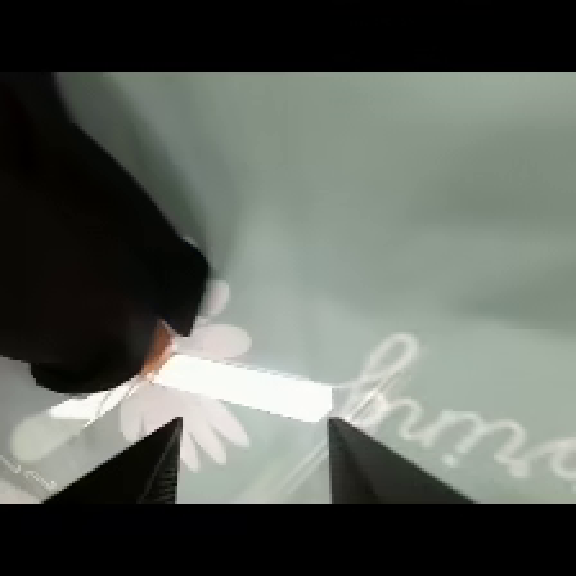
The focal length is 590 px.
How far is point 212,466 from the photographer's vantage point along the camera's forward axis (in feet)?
0.91

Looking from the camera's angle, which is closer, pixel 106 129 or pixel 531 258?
pixel 531 258

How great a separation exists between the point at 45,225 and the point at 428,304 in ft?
0.52

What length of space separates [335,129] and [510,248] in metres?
0.06

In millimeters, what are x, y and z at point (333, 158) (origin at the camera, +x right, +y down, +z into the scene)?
(25, -49, 177)

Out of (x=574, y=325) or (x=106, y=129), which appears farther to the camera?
(x=106, y=129)

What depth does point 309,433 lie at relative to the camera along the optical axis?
22.9 cm

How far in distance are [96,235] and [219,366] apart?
0.249 feet

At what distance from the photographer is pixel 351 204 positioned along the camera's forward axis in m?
0.18

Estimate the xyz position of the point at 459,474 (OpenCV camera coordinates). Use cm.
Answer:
(6.9, 5.1, 19.5)

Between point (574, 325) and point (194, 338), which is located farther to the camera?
point (194, 338)

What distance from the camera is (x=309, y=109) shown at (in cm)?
17.5

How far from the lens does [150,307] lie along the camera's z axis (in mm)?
251

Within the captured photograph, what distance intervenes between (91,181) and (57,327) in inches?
2.78

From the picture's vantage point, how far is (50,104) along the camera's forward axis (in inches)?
9.39

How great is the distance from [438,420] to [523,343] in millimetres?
40

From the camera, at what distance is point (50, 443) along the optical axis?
369 millimetres

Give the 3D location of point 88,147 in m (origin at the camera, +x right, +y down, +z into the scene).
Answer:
(-0.065, -0.069, 0.237)

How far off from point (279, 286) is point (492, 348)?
74 millimetres

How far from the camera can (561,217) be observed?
0.480ft

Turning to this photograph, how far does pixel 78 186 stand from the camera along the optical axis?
0.792 ft
